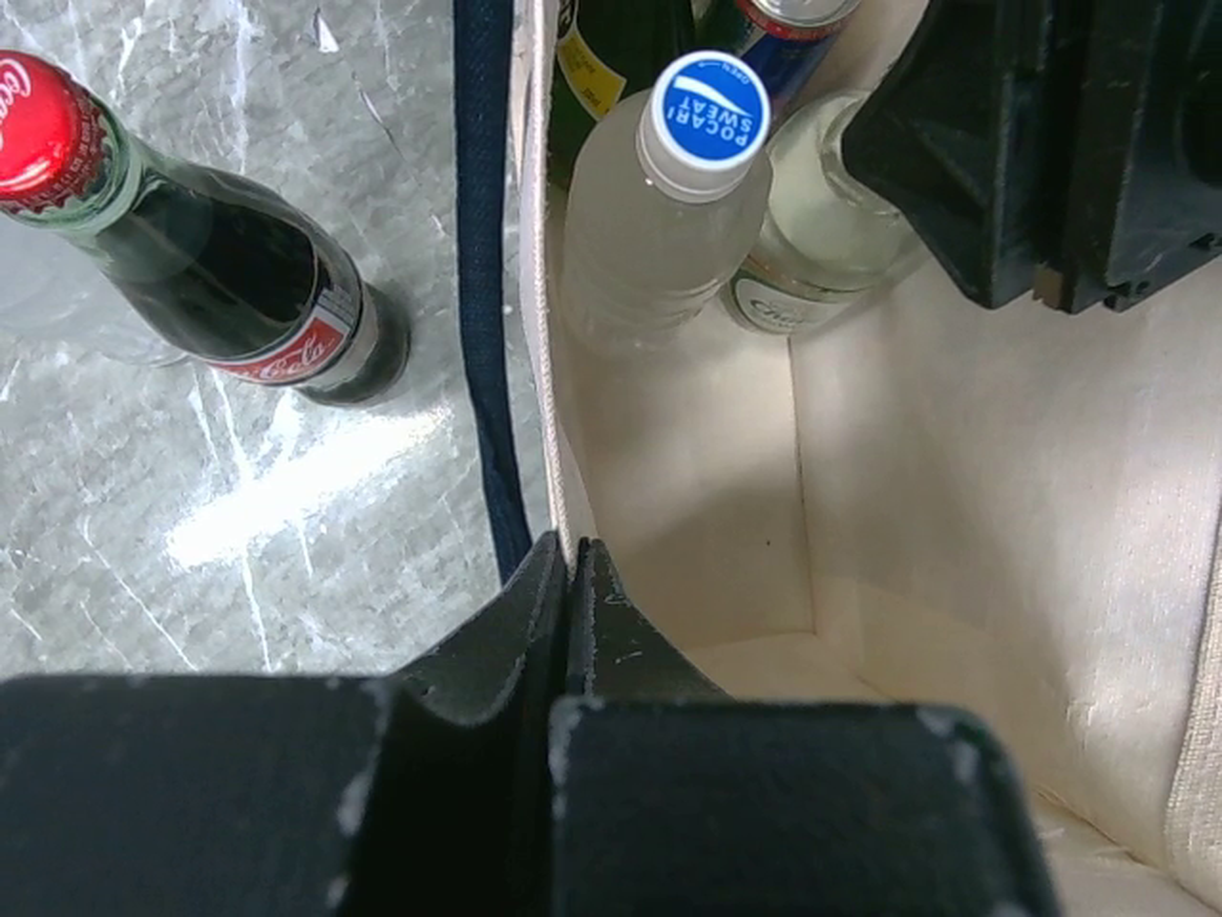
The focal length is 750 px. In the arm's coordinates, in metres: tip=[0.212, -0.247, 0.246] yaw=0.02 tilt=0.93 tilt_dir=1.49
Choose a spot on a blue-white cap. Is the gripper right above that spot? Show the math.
Blue-white cap: pixel (701, 134)
Where the gripper would land: (542, 519)
Gap right in the picture ≈ 0.030 m
Gap up in the picture ≈ 0.097 m
Picture right, in the arm's axes = (cos(yaw), sin(yaw)) = (cos(0.02), sin(0.02)) = (1.000, 0.020)
Picture up, in the arm's axes = (-sin(yaw), cos(yaw)) = (-0.020, 1.000)
Move = gap right × picture right + gap up × picture up = 0.030 × (1.000, 0.020) + 0.097 × (-0.020, 1.000) = (0.028, 0.098) m
Goal = tip + move = (0.212, -0.247) + (0.028, 0.098) = (0.240, -0.149) m
Length of the move = √(0.028² + 0.098²) = 0.102 m
Lined up (within 0.02 m)? 0.102 ≥ 0.02, so no
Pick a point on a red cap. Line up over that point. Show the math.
Red cap: pixel (52, 153)
Where the gripper would land: (542, 519)
Gap right in the picture ≈ -0.095 m
Gap up in the picture ≈ 0.070 m
Picture right, in the arm's axes = (cos(yaw), sin(yaw)) = (cos(0.02), sin(0.02)) = (1.000, 0.020)
Picture up, in the arm's axes = (-sin(yaw), cos(yaw)) = (-0.020, 1.000)
Move = gap right × picture right + gap up × picture up = -0.095 × (1.000, 0.020) + 0.070 × (-0.020, 1.000) = (-0.096, 0.068) m
Goal = tip + move = (0.212, -0.247) + (-0.096, 0.068) = (0.116, -0.179) m
Length of the move = √((-0.096)² + 0.068²) = 0.118 m
Lined up to begin with (within 0.02 m)? 0.118 ≥ 0.02, so no
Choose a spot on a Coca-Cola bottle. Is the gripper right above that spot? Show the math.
Coca-Cola bottle: pixel (226, 268)
Where the gripper would land: (542, 519)
Gap right in the picture ≈ -0.088 m
Gap up in the picture ≈ 0.069 m
Picture right, in the arm's axes = (cos(yaw), sin(yaw)) = (cos(0.02), sin(0.02)) = (1.000, 0.020)
Picture up, in the arm's axes = (-sin(yaw), cos(yaw)) = (-0.020, 1.000)
Move = gap right × picture right + gap up × picture up = -0.088 × (1.000, 0.020) + 0.069 × (-0.020, 1.000) = (-0.089, 0.067) m
Goal = tip + move = (0.212, -0.247) + (-0.089, 0.067) = (0.123, -0.180) m
Length of the move = √((-0.089)² + 0.067²) = 0.111 m
Lined up (within 0.02 m)? 0.111 ≥ 0.02, so no
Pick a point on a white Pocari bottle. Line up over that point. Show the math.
White Pocari bottle: pixel (673, 180)
Where the gripper would land: (542, 519)
Gap right in the picture ≈ 0.025 m
Gap up in the picture ≈ 0.090 m
Picture right, in the arm's axes = (cos(yaw), sin(yaw)) = (cos(0.02), sin(0.02)) = (1.000, 0.020)
Picture up, in the arm's axes = (-sin(yaw), cos(yaw)) = (-0.020, 1.000)
Move = gap right × picture right + gap up × picture up = 0.025 × (1.000, 0.020) + 0.090 × (-0.020, 1.000) = (0.023, 0.090) m
Goal = tip + move = (0.212, -0.247) + (0.023, 0.090) = (0.235, -0.157) m
Length of the move = √(0.023² + 0.090²) = 0.093 m
Lined up to begin with (within 0.02 m)? 0.093 ≥ 0.02, so no
